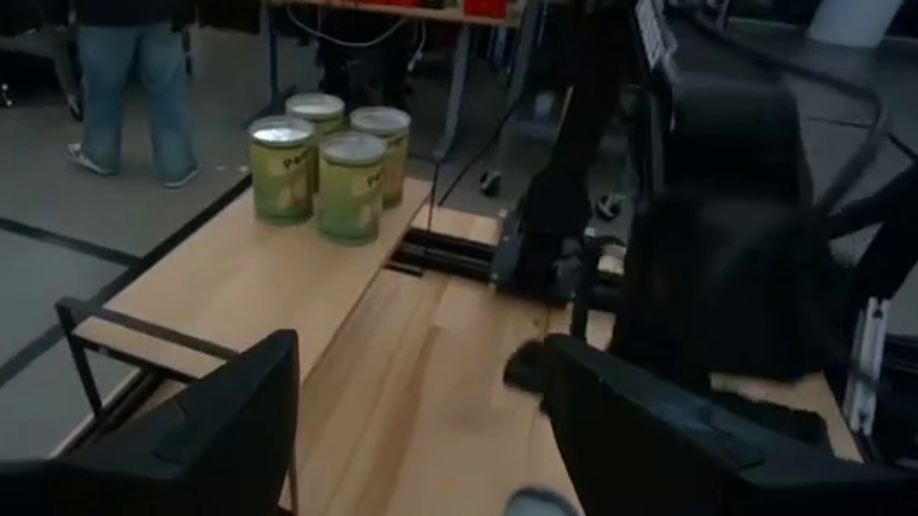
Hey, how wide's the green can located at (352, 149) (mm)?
60 mm
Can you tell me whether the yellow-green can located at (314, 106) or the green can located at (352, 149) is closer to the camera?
The green can
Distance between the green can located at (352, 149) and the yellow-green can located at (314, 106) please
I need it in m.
0.123 m
